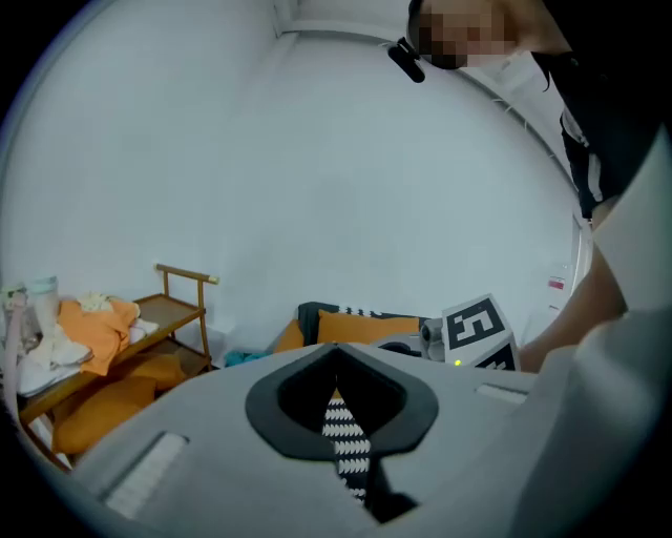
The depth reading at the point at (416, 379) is 6 centimeters.
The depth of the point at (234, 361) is 69 centimeters.
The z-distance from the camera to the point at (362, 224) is 82 centimeters.
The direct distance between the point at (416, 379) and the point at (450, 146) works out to 136 centimeters.
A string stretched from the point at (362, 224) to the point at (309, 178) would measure 38 centimeters.
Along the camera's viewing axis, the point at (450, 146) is 79 centimeters out.
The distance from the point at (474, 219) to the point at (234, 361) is 171 centimeters.
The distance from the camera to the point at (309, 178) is 78 centimeters.
